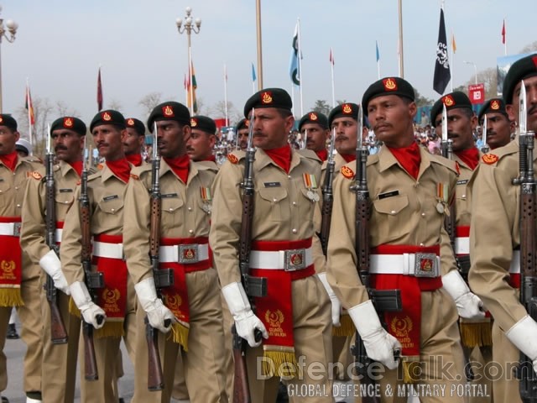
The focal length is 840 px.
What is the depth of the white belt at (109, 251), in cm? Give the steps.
Endpoints: (92, 250), (123, 252)
True size: about 23.8 cm
Size in pixels = sqrt((123 - 92)^2 + (252 - 250)^2) = 31 px
Distance from the camera = focal length * true size / size in pixels = 840 * 23.8 / 31 = 644.9 cm
